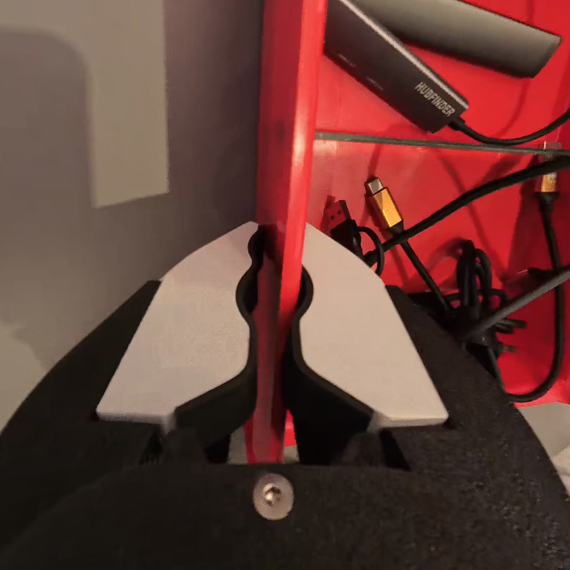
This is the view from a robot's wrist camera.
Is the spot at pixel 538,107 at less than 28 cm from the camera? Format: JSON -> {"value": true}
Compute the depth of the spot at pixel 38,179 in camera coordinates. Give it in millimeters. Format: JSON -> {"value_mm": 151}
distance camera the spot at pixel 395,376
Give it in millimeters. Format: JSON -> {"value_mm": 74}
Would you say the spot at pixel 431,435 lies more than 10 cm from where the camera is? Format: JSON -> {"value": false}
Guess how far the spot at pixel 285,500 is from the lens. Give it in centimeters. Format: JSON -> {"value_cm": 5.4}
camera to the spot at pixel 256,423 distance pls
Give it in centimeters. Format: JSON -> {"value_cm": 14.8}
